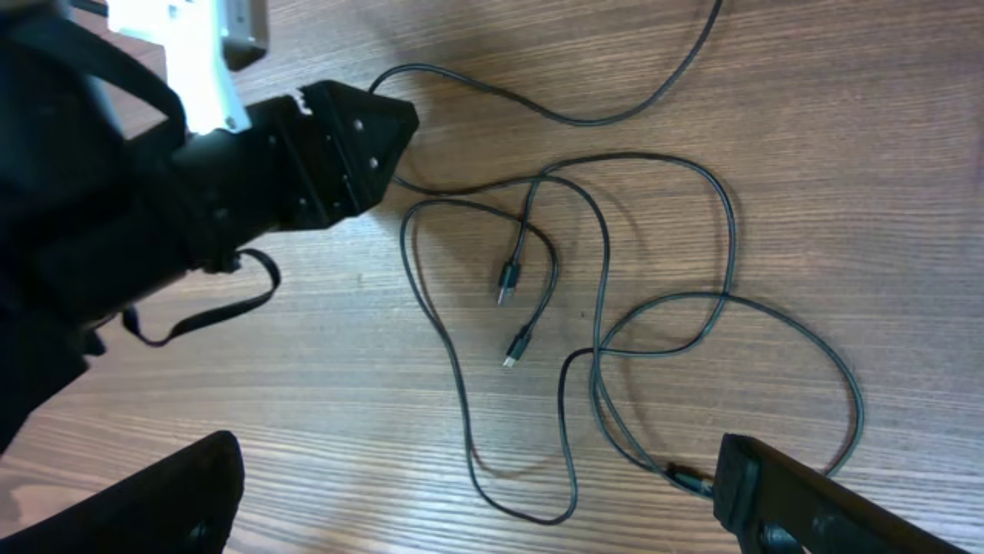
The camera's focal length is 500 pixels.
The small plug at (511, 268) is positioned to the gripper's right.
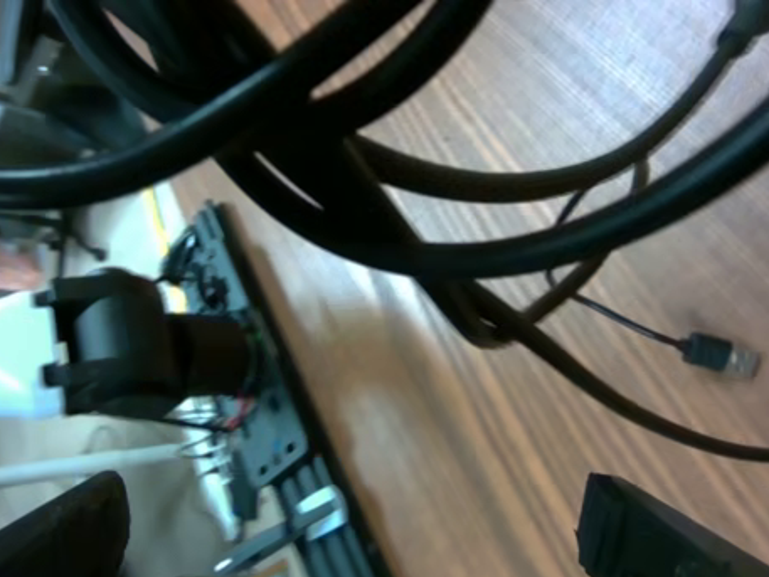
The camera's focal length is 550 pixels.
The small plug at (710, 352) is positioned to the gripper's right.
